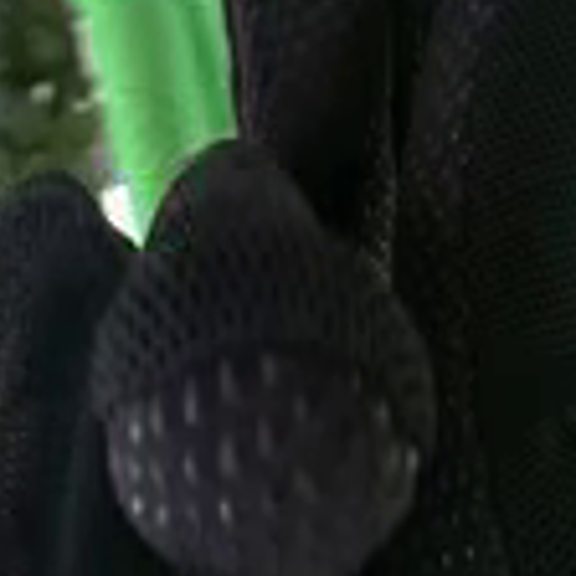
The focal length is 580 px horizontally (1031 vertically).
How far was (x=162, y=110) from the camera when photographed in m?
1.41

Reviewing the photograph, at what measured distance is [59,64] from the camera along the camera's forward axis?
276.5cm

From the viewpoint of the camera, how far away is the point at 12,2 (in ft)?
8.96

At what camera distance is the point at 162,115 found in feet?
4.64

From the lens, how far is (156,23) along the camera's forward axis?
140.2cm

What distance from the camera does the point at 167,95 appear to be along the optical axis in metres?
1.42

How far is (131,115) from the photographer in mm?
1392

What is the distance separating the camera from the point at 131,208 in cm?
143.6
